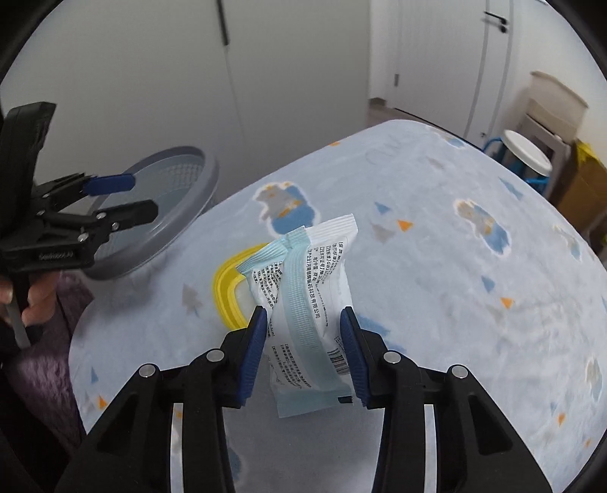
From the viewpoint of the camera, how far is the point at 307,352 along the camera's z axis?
4.43 inches

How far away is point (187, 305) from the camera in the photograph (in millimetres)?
179

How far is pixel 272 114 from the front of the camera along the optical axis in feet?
1.800

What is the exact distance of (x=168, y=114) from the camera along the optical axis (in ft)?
1.226

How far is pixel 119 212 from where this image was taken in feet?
0.401

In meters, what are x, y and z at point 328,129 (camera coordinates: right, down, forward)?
(0.085, -0.426, 0.715)

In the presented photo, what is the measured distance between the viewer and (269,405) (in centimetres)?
13.2

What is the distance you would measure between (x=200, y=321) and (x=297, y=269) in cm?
10.7

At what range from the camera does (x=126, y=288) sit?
0.192 m

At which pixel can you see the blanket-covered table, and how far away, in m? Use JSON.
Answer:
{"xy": [455, 303], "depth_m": 0.163}

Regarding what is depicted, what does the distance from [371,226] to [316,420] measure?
17.4 centimetres

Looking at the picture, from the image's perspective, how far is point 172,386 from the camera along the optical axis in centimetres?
6.2

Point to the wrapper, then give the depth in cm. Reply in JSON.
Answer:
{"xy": [309, 303], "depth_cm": 11.2}

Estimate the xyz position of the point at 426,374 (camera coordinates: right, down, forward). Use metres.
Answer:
(0.045, 0.045, 0.069)

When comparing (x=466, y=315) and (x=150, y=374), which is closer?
(x=150, y=374)

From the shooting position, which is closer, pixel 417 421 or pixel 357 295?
pixel 417 421

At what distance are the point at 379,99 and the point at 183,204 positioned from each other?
1920 millimetres

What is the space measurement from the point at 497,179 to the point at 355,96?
62.0 centimetres

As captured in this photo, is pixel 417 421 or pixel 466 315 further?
pixel 466 315
